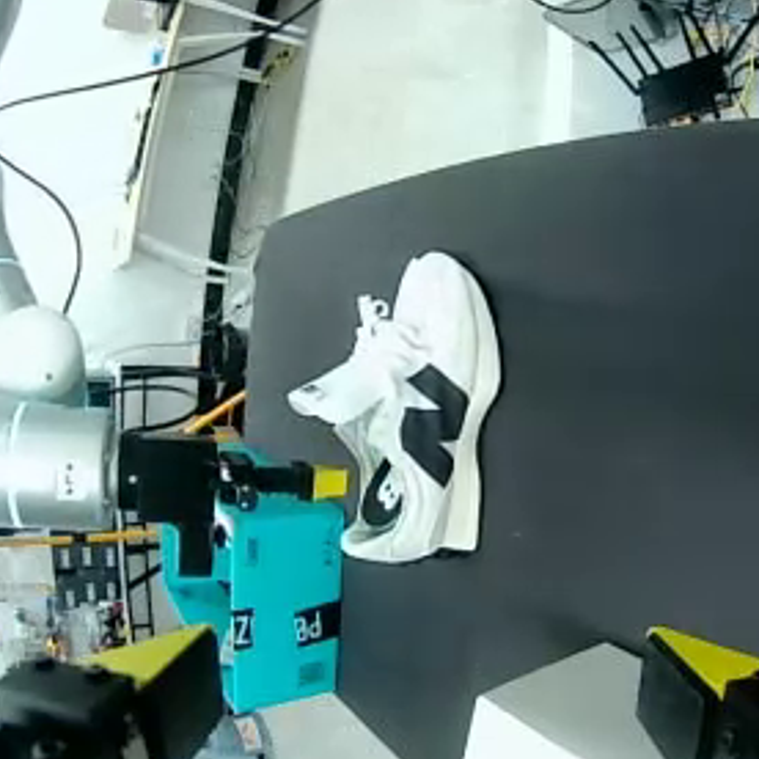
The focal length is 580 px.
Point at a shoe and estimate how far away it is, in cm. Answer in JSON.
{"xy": [416, 408], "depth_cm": 49.5}
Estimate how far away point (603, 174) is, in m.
0.419
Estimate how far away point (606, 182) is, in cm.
41.8
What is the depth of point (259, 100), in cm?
310.4
